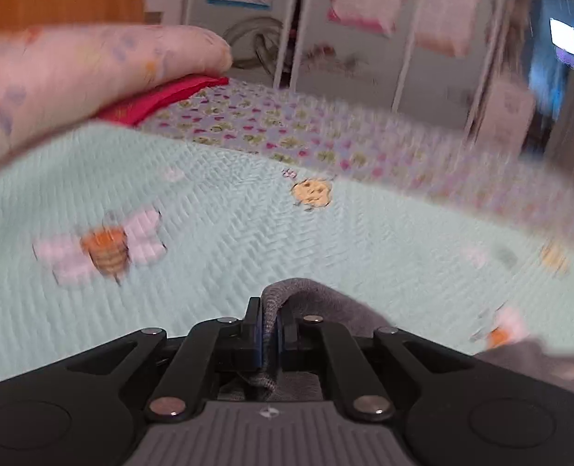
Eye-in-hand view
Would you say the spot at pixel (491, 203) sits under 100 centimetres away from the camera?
yes
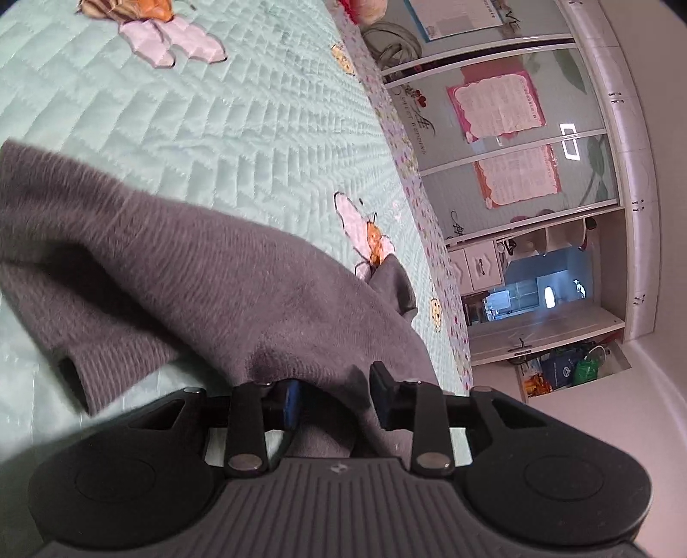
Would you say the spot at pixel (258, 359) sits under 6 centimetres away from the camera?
no
